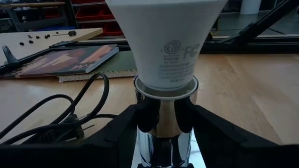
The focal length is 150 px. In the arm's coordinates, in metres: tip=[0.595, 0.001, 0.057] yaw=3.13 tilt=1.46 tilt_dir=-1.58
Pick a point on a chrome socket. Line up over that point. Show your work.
Chrome socket: at (164, 126)
Spot straight below the gripper: (165, 163)
Offset right in the image ≈ -0.002 m
Offset up in the image ≈ -0.017 m (as if seen from straight overhead; perspective puts the point's pixel above the landing spot)
Image right, in the arm's axes = (cos(yaw), sin(yaw)) = (cos(3.13), sin(3.13)) = (-1.000, 0.012)
Image up, in the arm's axes = (-sin(yaw), cos(yaw)) = (-0.012, -1.000)
Move = offset right × image right + offset up × image up = -0.002 × (-1.000, 0.012) + (-0.017) × (-0.012, -1.000) = (0.002, 0.017) m
Target = tip + move = (0.595, 0.001) + (0.002, 0.017) = (0.597, 0.018) m
Distance to move = √(0.002² + 0.017²) = 0.017 m
Lined up already (within 0.02 m)? 0.017 < 0.02, so yes
